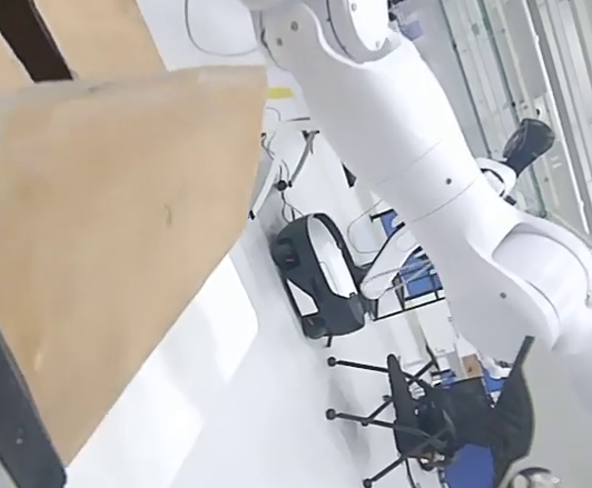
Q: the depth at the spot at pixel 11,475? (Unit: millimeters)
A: Somewhere near 82 millimeters.
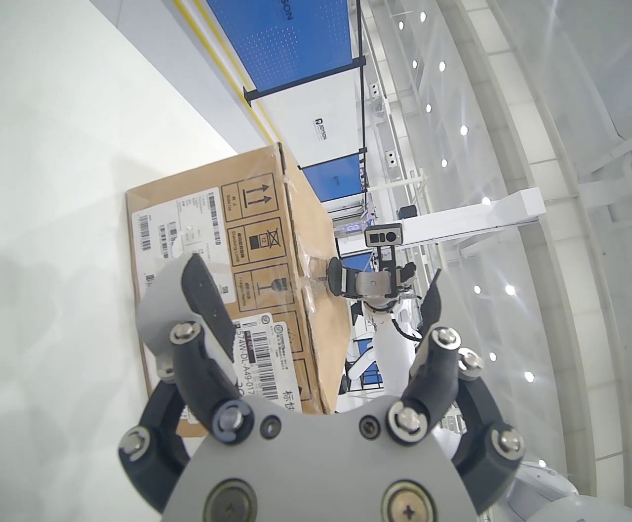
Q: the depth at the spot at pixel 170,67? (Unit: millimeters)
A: Somewhere near 1203 millimeters.
